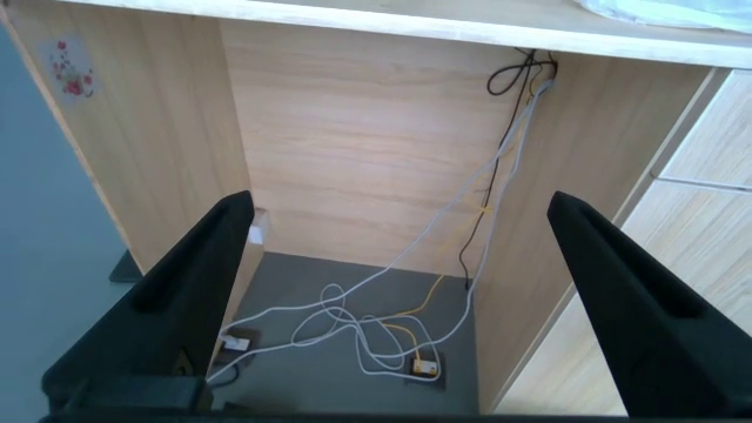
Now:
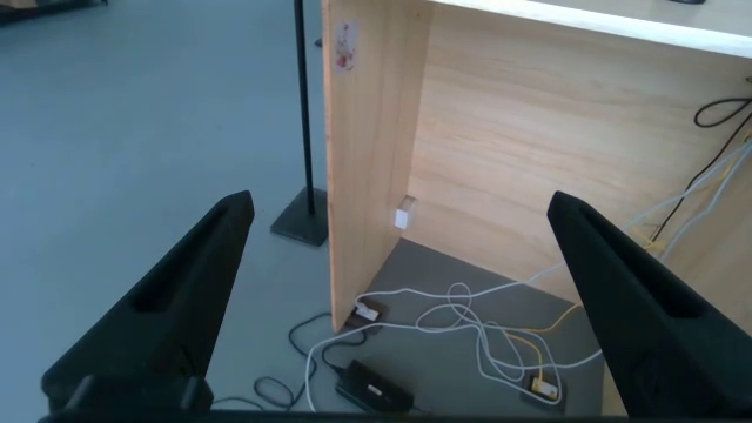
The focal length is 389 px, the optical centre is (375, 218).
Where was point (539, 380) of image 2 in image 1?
[418, 360]
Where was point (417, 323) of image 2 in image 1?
[292, 339]
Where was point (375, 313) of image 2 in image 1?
[246, 341]
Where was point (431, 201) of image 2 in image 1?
[282, 209]
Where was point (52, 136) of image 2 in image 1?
out of view
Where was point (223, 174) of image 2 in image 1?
[44, 225]
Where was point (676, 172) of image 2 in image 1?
[487, 138]
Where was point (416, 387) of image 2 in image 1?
[299, 406]
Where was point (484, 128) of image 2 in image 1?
[308, 126]
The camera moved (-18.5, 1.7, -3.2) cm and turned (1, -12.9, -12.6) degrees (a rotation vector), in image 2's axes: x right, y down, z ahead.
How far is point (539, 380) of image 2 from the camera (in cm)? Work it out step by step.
In image 1: (418, 360)
Lens distortion: small
Corrected for the turn = (418, 360) rotated by (-1, 12.9, 12.6) degrees = (475, 390)
Disparity in x = 475 - 539 = -64 px
Pixels from centre = 475 - 375 = 100 px
Depth = (focal length * move right - pixels from centre * move ahead) / disparity = (389 * (-18.5) - 100 * (-3.2)) / (-64) = (-7196.5 - (-320)) / (-64) = -6876.5 / (-64) = 107.4 cm
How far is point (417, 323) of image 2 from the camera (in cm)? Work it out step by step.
In image 1: (292, 339)
Lens distortion: small
Corrected for the turn = (292, 339) rotated by (-1, 12.9, 12.6) degrees = (356, 332)
Disparity in x = 356 - 417 = -61 px
Pixels from centre = 356 - 375 = -19 px
Depth = (focal length * move right - pixels from centre * move ahead) / disparity = (389 * (-18.5) - (-19) * (-3.2)) / (-61) = (-7196.5 - 60.8) / (-61) = -7257.3 / (-61) = 119.0 cm
